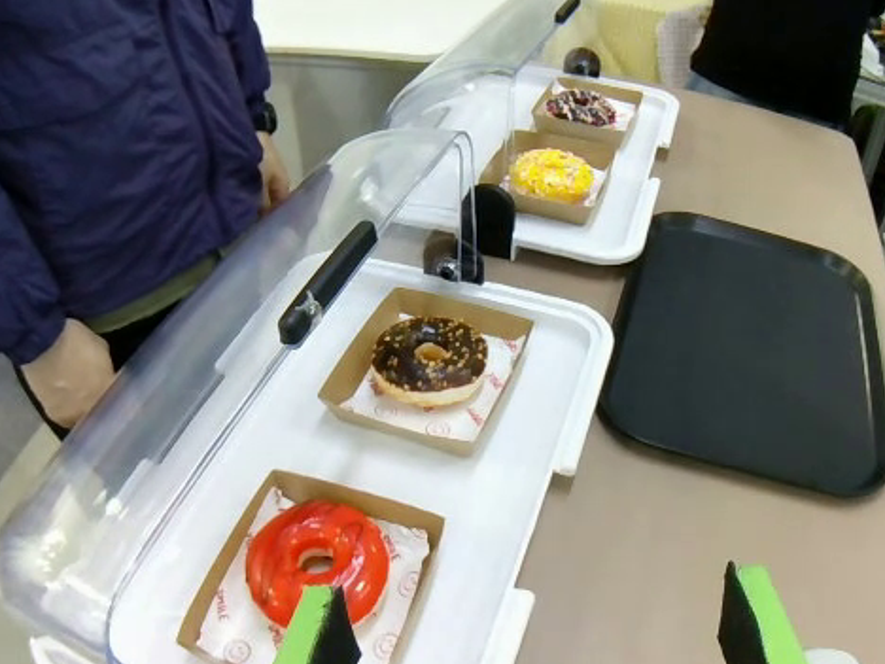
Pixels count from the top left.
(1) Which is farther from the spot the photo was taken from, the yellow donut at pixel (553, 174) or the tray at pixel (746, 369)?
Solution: The yellow donut.
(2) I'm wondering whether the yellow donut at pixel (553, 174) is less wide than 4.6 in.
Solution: Yep.
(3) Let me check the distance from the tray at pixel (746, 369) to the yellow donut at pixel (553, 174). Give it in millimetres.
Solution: 307 mm.
